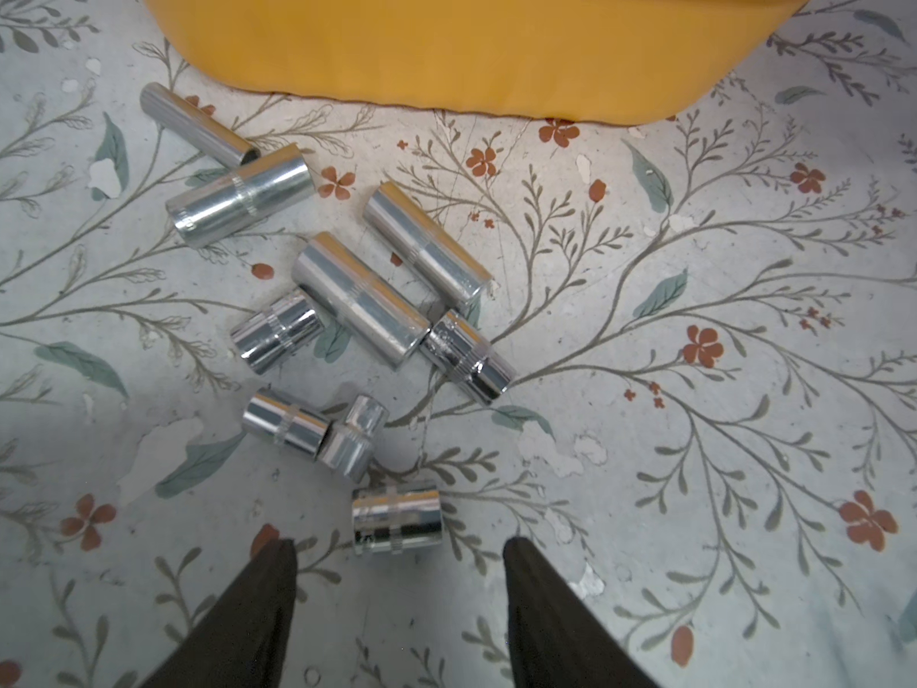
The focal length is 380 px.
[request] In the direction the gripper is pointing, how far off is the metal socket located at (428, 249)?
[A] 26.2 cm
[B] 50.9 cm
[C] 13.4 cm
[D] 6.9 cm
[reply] D
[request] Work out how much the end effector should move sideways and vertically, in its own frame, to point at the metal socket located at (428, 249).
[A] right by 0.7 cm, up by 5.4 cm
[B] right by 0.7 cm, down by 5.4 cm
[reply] A
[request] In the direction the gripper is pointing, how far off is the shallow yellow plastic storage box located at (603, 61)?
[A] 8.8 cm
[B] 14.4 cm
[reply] A
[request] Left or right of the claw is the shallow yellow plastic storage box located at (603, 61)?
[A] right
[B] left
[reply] A
